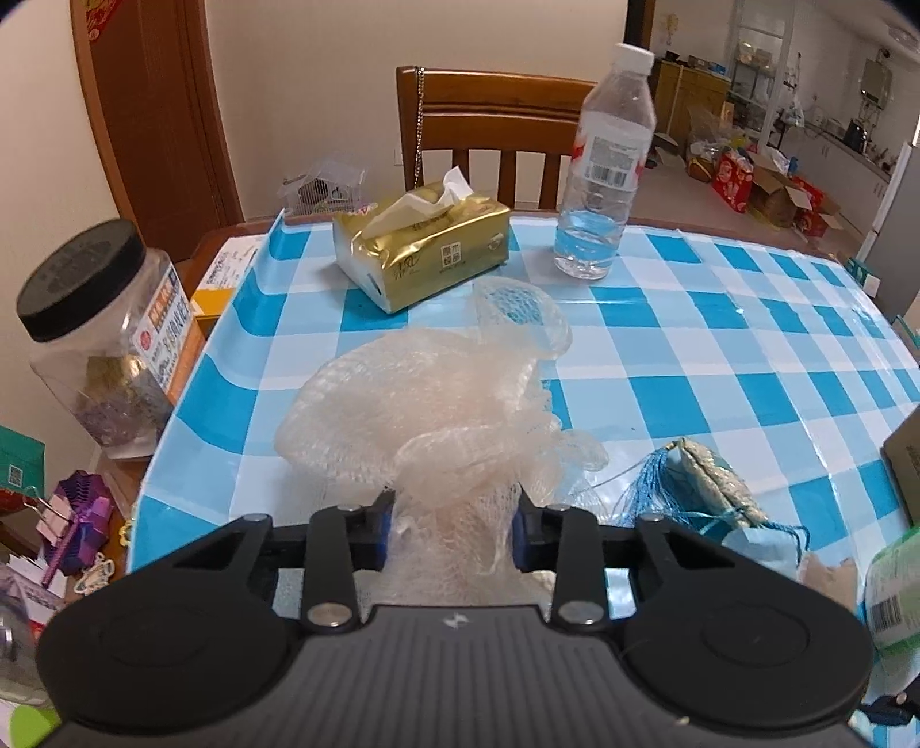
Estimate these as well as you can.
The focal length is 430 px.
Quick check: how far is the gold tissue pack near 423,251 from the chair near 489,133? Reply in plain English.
Straight line: 48.4cm.
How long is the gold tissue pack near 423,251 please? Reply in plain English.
around 15.5cm
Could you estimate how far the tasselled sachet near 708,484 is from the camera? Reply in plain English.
Roughly 22.2cm from the viewpoint.
